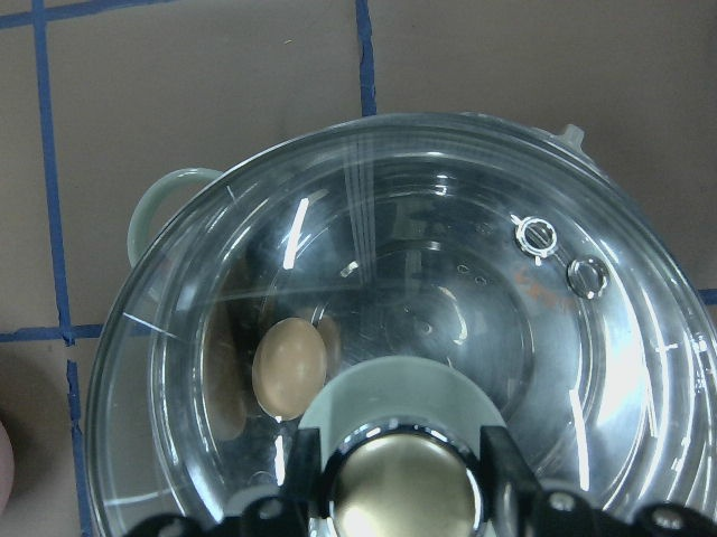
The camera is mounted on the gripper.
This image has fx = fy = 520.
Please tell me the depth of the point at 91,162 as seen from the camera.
38.3 cm
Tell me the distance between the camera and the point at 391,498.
13.5 cm
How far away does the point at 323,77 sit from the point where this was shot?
35.5 cm
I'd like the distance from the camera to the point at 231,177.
21.4 cm
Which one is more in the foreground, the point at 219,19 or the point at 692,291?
The point at 692,291
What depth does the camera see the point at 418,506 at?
13.5 cm
